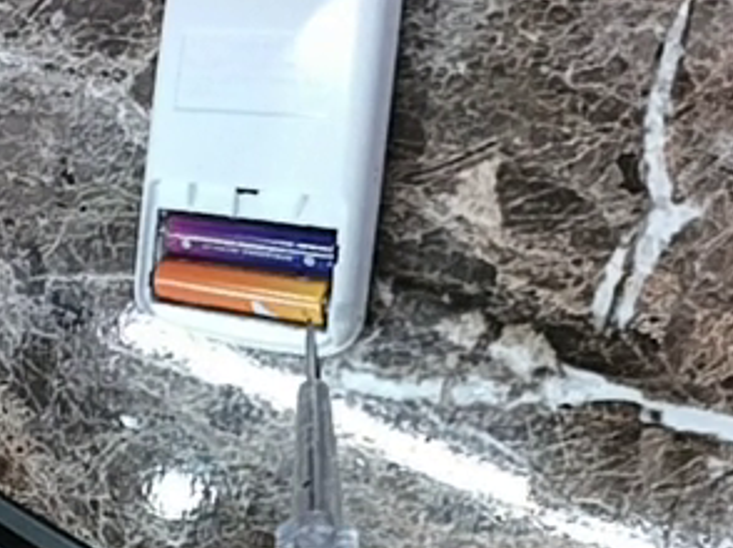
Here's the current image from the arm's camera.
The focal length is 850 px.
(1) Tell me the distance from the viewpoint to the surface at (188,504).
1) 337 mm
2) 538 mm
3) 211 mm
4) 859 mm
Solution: 3
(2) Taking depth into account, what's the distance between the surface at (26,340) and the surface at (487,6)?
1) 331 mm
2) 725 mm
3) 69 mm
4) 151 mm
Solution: 4
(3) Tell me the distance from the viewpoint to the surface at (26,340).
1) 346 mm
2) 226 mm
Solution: 2
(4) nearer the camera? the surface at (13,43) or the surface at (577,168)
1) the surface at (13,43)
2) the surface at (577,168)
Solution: 2
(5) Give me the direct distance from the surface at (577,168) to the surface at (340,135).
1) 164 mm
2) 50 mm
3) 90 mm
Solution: 2
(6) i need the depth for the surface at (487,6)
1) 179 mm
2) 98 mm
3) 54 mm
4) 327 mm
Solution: 1
